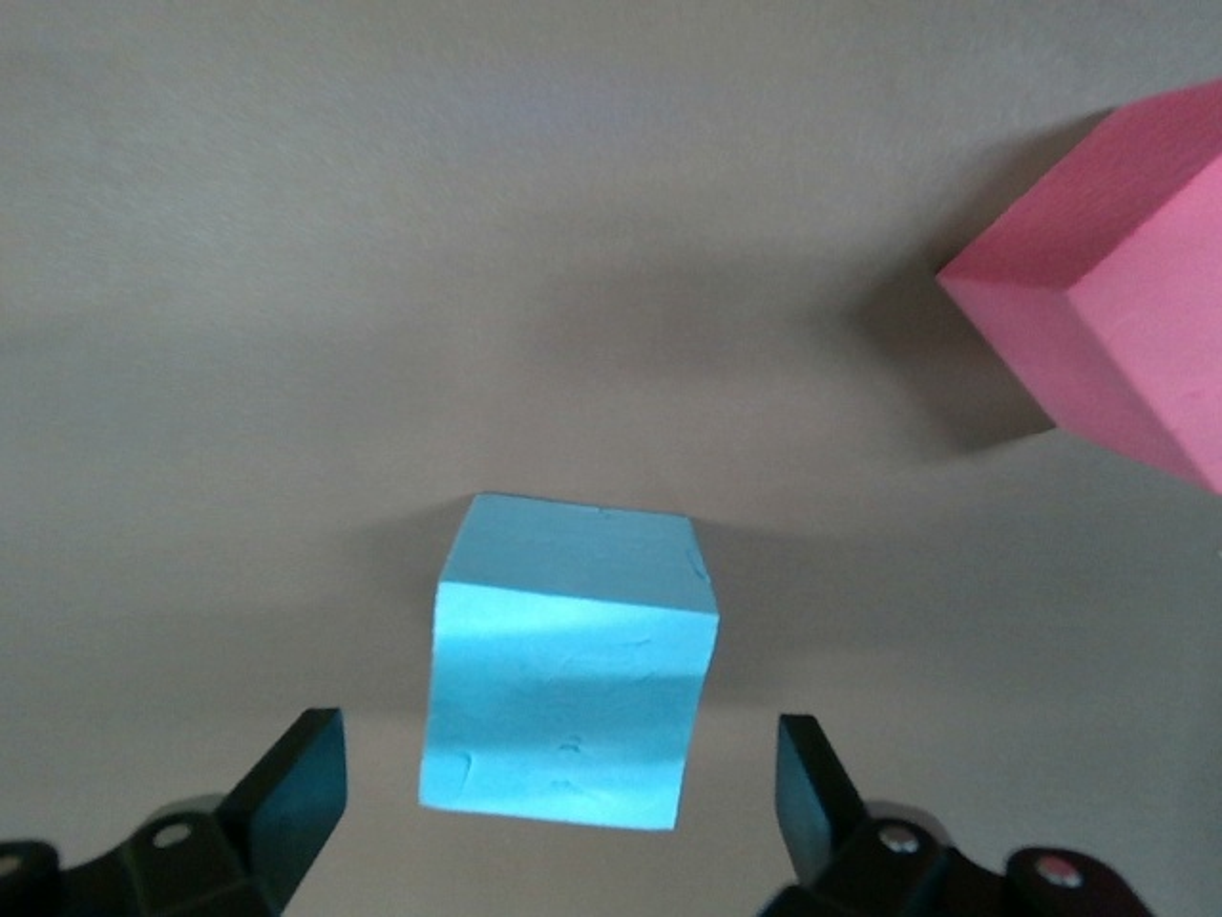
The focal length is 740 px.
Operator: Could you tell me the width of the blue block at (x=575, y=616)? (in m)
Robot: 0.059 meters
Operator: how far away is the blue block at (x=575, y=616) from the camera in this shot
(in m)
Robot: 0.161 meters
